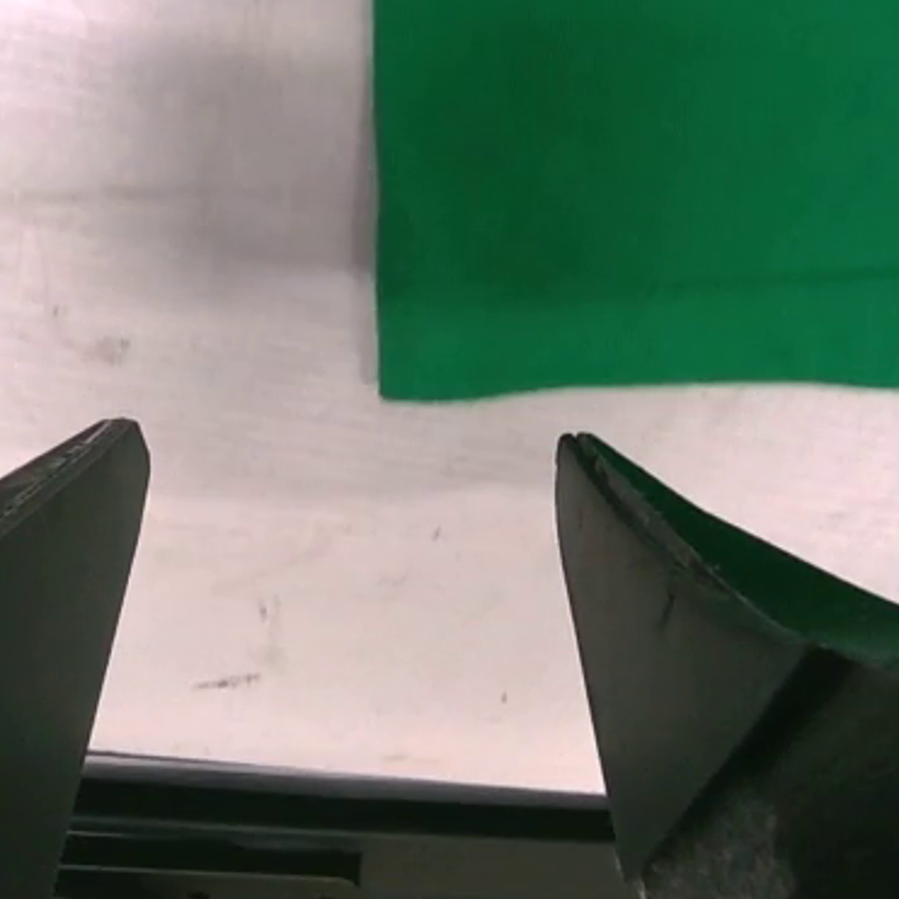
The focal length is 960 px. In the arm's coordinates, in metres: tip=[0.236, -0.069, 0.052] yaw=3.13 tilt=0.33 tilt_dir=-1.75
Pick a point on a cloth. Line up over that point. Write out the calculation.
Cloth: pixel (766, 52)
Going straight down, the gripper lands at: (343, 318)
Gap right in the image: about 0.069 m
Gap up in the image: about 0.052 m
Image right, in the arm's axes = (cos(yaw), sin(yaw)) = (cos(3.13), sin(3.13)) = (-1.000, 0.012)
Image up, in the arm's axes = (-sin(yaw), cos(yaw)) = (-0.012, -1.000)
Move = gap right * image right + gap up * image up = 0.069 * (-1.000, 0.012) + 0.052 * (-0.012, -1.000) = (-0.070, -0.051) m
Target = tip + move = (0.236, -0.069) + (-0.070, -0.051) = (0.166, -0.120) m
Distance to move = sqrt((-0.070)^2 + (-0.051)^2) = 0.087 m
Already lined up (within 0.02 m)? 0.087 >= 0.02, so no
